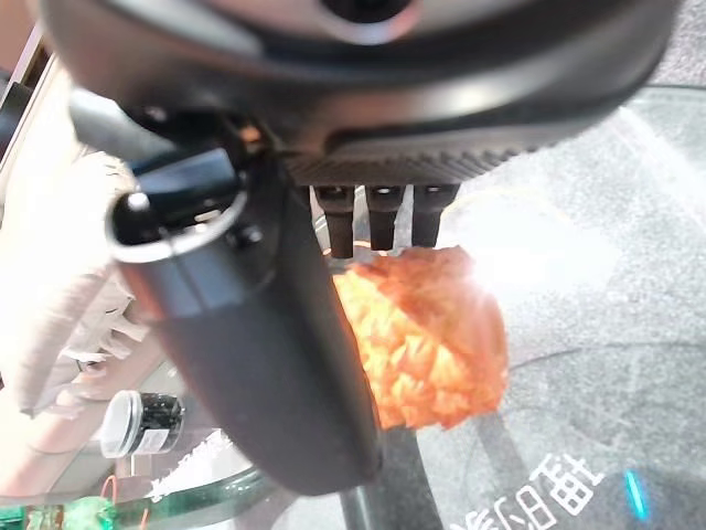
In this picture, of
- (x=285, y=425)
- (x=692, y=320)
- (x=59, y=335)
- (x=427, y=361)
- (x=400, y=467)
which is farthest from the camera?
(x=59, y=335)

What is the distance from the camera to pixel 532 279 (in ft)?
0.674

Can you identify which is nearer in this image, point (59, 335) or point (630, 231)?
point (630, 231)

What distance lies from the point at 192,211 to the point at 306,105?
0.085 ft

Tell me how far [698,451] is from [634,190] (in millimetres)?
133

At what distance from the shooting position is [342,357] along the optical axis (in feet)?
0.234

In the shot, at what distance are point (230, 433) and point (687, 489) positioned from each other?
0.650ft

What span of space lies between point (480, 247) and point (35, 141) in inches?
38.89

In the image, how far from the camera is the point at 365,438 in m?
0.083

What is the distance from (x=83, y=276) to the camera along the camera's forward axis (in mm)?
472

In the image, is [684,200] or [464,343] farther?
[684,200]

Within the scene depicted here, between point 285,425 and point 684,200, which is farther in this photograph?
point 684,200

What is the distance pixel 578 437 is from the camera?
0.171 m

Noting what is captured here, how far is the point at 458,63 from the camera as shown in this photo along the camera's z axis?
0.042m

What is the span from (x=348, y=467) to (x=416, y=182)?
0.239ft

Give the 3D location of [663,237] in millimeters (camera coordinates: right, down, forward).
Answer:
(163, -19, 173)

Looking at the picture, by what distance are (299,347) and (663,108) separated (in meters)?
0.249

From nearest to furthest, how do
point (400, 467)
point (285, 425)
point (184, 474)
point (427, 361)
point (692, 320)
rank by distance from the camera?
point (285, 425)
point (427, 361)
point (692, 320)
point (400, 467)
point (184, 474)

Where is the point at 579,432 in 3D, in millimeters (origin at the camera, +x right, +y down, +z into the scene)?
(118, 81, 171)

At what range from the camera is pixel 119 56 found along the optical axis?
0.041 metres

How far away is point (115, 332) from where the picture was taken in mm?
536

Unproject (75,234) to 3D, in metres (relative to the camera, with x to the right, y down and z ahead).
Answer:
(-0.423, -0.062, 0.511)

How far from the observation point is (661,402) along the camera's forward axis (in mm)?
157
